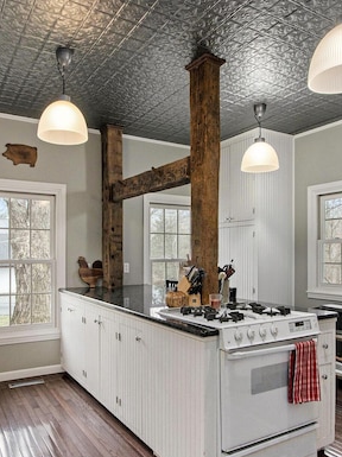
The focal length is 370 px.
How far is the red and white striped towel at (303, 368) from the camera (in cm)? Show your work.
Endpoints: (302, 341), (304, 403)
Actual size: about 37.3 cm
Size in the image = sqrt((304 - 302)^2 + (403 - 341)^2) = 62 px
Distance = focal length * actual size / size in the image = 370 * 37.3 / 62 = 222.6 cm
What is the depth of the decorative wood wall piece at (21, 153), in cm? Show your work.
Endpoints: (1, 153), (37, 157)
Actual size: about 37.9 cm
Size in the image = sqrt((37 - 1)^2 + (157 - 153)^2) = 36 px
Distance = focal length * actual size / size in the image = 370 * 37.9 / 36 = 389.5 cm
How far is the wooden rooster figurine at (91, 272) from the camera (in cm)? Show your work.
Endpoints: (79, 256), (98, 286)
Actual size: about 39.8 cm
Size in the image = sqrt((98 - 79)^2 + (286 - 256)^2) = 36 px
Distance = focal length * actual size / size in the image = 370 * 39.8 / 36 = 409.1 cm
